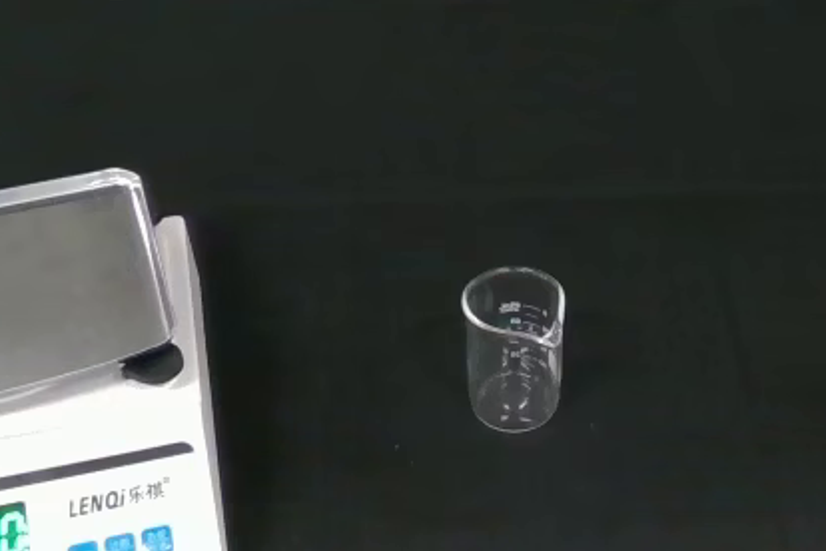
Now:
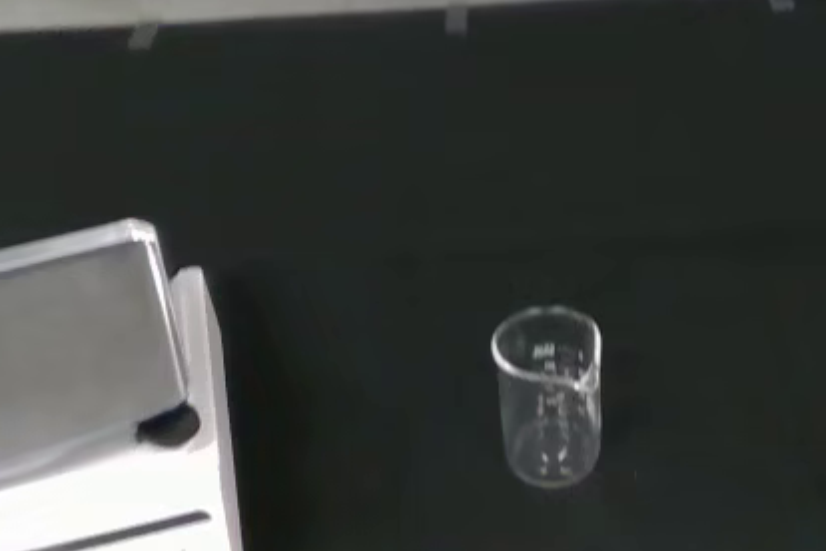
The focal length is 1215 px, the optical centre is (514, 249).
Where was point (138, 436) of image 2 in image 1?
[124, 372]
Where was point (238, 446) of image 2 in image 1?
[216, 384]
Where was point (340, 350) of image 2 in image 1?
[314, 299]
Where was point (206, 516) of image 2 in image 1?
[188, 447]
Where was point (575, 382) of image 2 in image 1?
[539, 337]
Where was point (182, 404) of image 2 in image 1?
[167, 343]
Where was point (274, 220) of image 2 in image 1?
[252, 172]
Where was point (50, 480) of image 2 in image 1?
[39, 409]
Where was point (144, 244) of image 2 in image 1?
[129, 190]
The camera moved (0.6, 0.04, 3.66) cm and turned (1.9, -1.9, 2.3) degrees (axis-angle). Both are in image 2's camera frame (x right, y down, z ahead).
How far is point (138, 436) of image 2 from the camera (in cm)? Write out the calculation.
In image 1: (124, 372)
Lens distortion: small
Without the rotation = (124, 372) rotated by (-1.9, 1.9, -2.3) degrees = (172, 426)
Shift in x = 172 - 138 = 34 px
Pixels from centre = 172 - 514 = -342 px
Depth = (focal length × move right - pixels from centre × move ahead) / shift = (1215 × 0.6 - (-342) × 3.66) / 34 = (729 - (-1251.72)) / 34 = 1980.72 / 34 = 58.3 cm
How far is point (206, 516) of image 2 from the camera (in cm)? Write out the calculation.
In image 1: (188, 447)
Lens distortion: small
Without the rotation = (188, 447) rotated by (-1.9, 1.9, -2.3) degrees = (238, 499)
Shift in x = 238 - 206 = 32 px
Pixels from centre = 238 - 514 = -276 px
Depth = (focal length × move right - pixels from centre × move ahead) / shift = (1215 × 0.6 - (-276) × 3.66) / 32 = (729 - (-1010.16)) / 32 = 1739.16 / 32 = 54.3 cm
